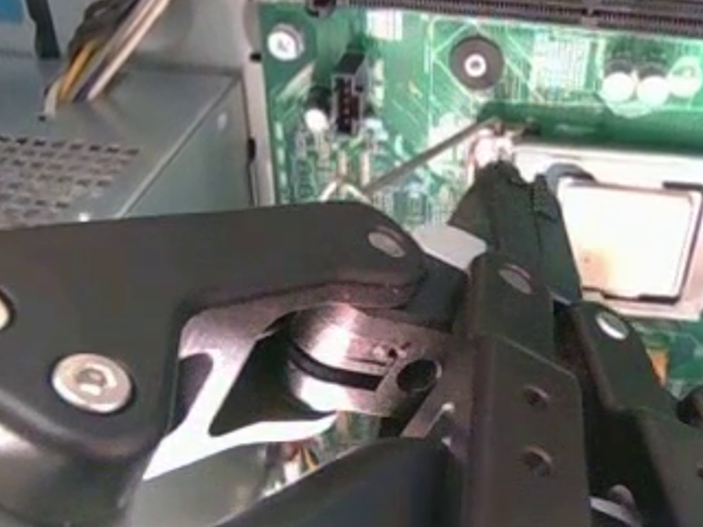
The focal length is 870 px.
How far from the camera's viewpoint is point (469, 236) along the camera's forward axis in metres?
0.139

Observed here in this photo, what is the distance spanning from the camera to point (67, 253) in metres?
0.087

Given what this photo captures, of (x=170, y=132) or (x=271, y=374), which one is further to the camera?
(x=170, y=132)

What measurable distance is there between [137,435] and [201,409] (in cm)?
3.0

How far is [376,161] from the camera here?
0.708ft

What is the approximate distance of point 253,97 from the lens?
224 millimetres

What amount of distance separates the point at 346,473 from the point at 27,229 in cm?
3.9

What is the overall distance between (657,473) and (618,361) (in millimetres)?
28

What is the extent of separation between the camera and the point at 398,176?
215 millimetres

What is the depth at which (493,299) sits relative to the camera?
11.3cm

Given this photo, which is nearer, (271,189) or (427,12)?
(427,12)

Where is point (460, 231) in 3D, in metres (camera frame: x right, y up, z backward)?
(0.018, 0.005, -0.140)

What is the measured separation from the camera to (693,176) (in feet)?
0.623

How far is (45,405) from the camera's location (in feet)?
0.230

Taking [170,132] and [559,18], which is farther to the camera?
[170,132]

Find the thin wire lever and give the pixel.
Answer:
[418, 157]

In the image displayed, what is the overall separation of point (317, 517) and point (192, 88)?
0.156 metres

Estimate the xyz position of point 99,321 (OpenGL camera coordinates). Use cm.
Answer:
(-2.2, -0.5, -8.1)
